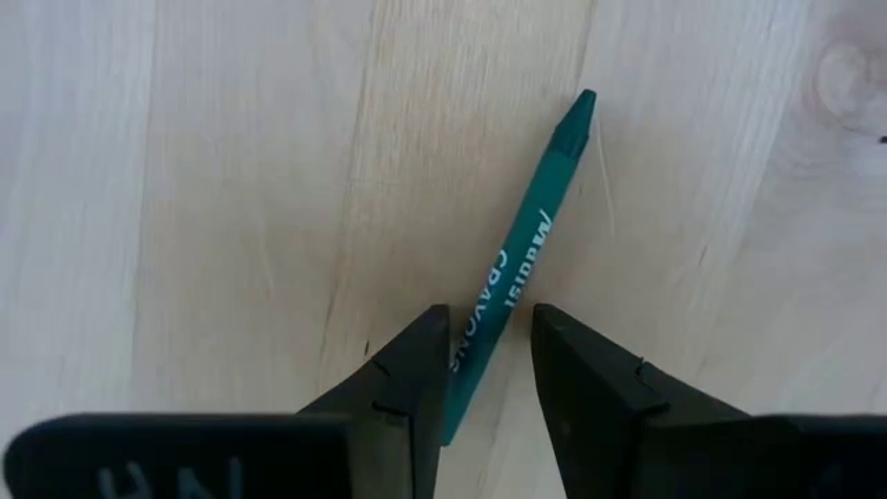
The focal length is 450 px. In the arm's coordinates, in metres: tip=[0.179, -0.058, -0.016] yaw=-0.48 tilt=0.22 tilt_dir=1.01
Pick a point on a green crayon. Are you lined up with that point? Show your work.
Green crayon: pixel (516, 257)
Going straight down, the gripper lands at: (489, 331)
Offset right in the image ≈ 0.005 m
Offset up in the image ≈ 0.020 m
Image right, in the arm's axes = (cos(yaw), sin(yaw)) = (cos(-0.48), sin(-0.48)) = (0.887, -0.462)
Image up, in the arm's axes = (-sin(yaw), cos(yaw)) = (0.462, 0.887)
Move = offset right × image right + offset up × image up = 0.005 × (0.887, -0.462) + 0.020 × (0.462, 0.887) = (0.014, 0.015) m
Goal = tip + move = (0.179, -0.058) + (0.014, 0.015) = (0.193, -0.043) m
Length of the move = √(0.014² + 0.015²) = 0.021 m
Lined up (within 0.02 m)? 0.021 ≥ 0.02, so no
